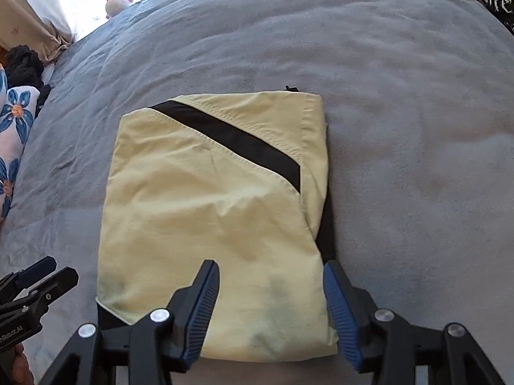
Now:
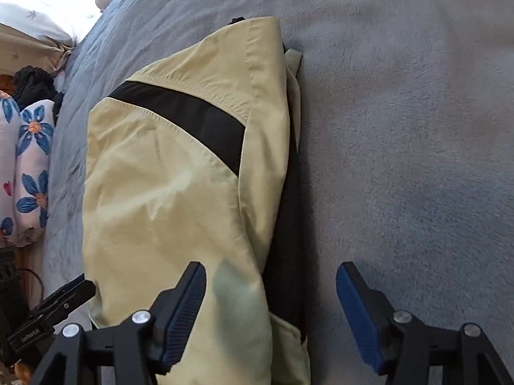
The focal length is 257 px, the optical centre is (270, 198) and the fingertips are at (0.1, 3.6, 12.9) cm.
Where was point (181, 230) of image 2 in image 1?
[251, 225]
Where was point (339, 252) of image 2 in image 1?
[352, 248]
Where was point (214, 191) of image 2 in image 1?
[289, 200]
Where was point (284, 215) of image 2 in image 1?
[324, 221]
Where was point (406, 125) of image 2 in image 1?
[392, 180]
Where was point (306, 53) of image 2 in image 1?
[331, 124]
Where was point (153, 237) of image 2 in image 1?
[216, 229]
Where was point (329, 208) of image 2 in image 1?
[345, 222]
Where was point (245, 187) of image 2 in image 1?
[304, 201]
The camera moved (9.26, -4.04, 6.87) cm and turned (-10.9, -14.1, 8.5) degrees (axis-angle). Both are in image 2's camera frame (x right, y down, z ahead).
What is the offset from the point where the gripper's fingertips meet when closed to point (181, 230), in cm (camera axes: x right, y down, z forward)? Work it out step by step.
Same point in image 1: (251, 225)
Lens distortion: small
With the camera's turn undone = (251, 225) rotated by (10.9, 14.1, -8.5) degrees = (315, 174)
Parallax in x = 315 − 181 = 134 px
Pixels from centre = 315 − 270 = 45 px
Depth = (focal length × move right − pixels from centre × move ahead) ÷ parallax = (257 × 9.26 − 45 × 6.87) ÷ 134 = (2379.82 − 309.15) ÷ 134 = 2070.67 ÷ 134 = 15.5 cm
Right of the camera ≈ -5.6 cm
Down from the camera ≈ 2.0 cm
From the fingertips = (right, down, depth) − fingertips = (-5.6, 2.0, 15.5) − (0.1, 3.6, 12.9) = (-5.7, -1.6, 2.6) cm
Between the fingers? no
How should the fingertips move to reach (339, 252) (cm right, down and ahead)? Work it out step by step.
Same point in image 1: (352, 248)
Lens distortion: small
With the camera's turn undone = (352, 248) rotated by (10.9, 14.1, -8.5) degrees = (431, 182)
Parallax in x = 431 − 339 = 92 px
Pixels from centre = 431 − 270 = 161 px
Depth = (focal length × move right − pixels from centre × move ahead) ÷ parallax = (257 × 9.26 − 161 × 6.87) ÷ 92 = (2379.82 − 1106.07) ÷ 92 = 1273.75 ÷ 92 = 13.8 cm
Right of the camera ≈ 3.9 cm
Down from the camera ≈ 3.0 cm
From the fingertips = (right, down, depth) − fingertips = (3.9, 3.0, 13.8) − (0.1, 3.6, 12.9) = (3.8, -0.6, 0.9) cm
Between the fingers? maybe
